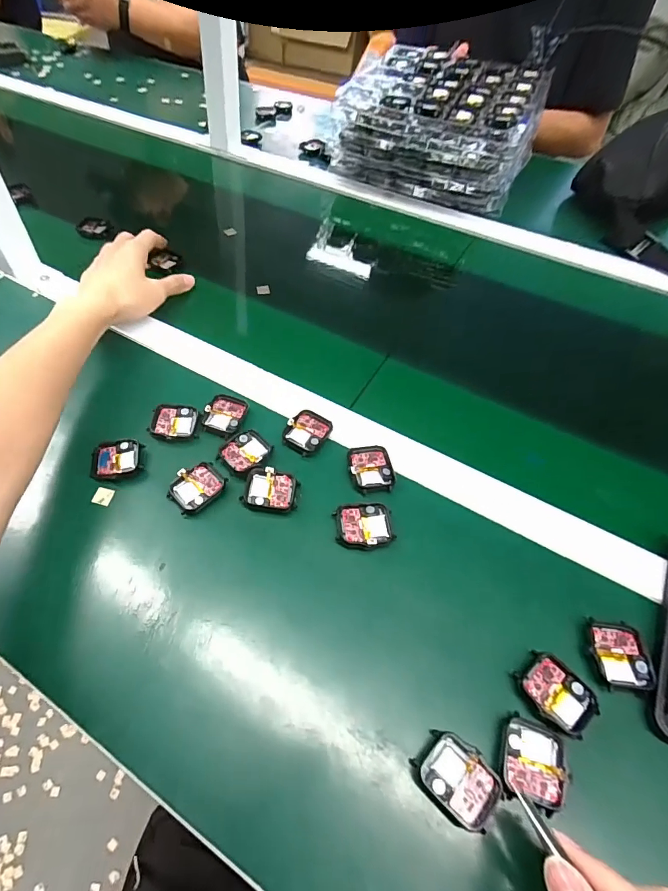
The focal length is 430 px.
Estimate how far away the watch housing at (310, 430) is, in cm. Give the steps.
Opposite edges: (288, 420), (325, 441)
Physical size ≈ 4.1 cm
Size in pixels = √((325 − 288)² + (441 − 420)²) = 43 px
Depth = focal length × physical size ÷ size in pixels = 430 × 4.1 ÷ 43 = 41.0 cm
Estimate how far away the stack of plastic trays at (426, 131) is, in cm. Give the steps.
Opposite edges: (335, 99), (532, 148)
Physical size ≈ 32.7 cm
Size in pixels = √((532 − 335)² + (148 − 99)²) = 203 px
Depth = focal length × physical size ÷ size in pixels = 430 × 32.7 ÷ 203 = 69.3 cm
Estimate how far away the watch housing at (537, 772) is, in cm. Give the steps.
Opposite edges: (547, 728), (547, 817)
Physical size ≈ 5.6 cm
Size in pixels = 817 − 728 = 89 px
Depth = focal length × physical size ÷ size in pixels = 430 × 5.6 ÷ 89 = 27.1 cm
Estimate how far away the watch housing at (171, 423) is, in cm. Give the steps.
Opposite edges: (150, 422), (198, 422)
Physical size ≈ 4.5 cm
Size in pixels = 198 − 150 = 48 px
Depth = focal length × physical size ÷ size in pixels = 430 × 4.5 ÷ 48 = 40.3 cm
